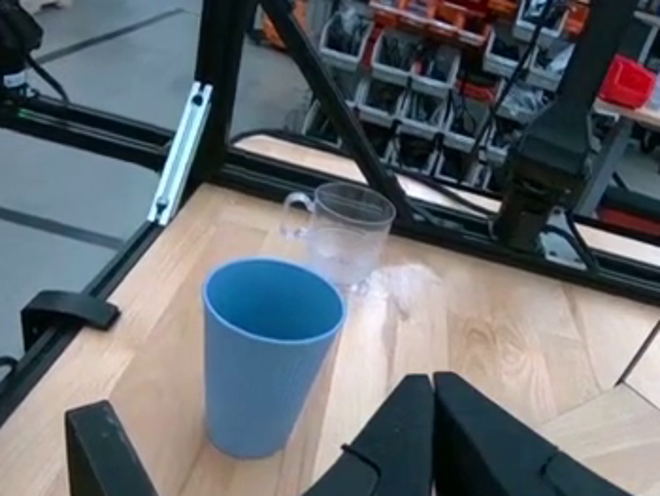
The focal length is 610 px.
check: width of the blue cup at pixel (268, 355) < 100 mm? yes
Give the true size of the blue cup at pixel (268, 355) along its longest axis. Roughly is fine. around 120 mm
